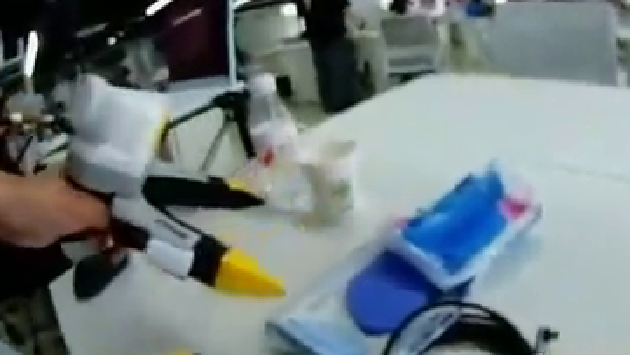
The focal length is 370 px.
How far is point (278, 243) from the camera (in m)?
0.42
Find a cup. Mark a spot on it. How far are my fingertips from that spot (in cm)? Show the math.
Where the fingertips would meet: at (387, 349), depth: about 12.8 cm
Cup: at (330, 165), depth: about 40.4 cm
Forward = object depth - fingertip depth = 40.4 - 12.8 = 27.6 cm
Right of the fingertips: about -4.0 cm
Down from the fingertips: about -9.1 cm
Straight-line distance = sqrt(forward^2 + right^2 + down^2) = sqrt(27.6^2 + (-4.0)^2 + (-9.1)^2) = 29.3 cm
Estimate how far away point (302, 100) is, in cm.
476.4
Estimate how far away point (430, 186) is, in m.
0.48
